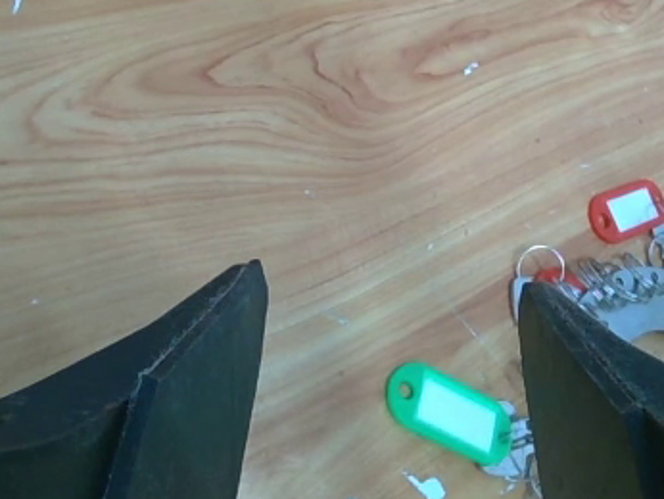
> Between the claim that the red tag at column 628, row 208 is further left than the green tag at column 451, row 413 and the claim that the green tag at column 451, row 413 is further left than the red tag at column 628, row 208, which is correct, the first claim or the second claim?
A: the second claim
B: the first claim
A: the second claim
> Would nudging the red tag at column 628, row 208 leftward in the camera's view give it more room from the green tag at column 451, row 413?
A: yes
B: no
B: no
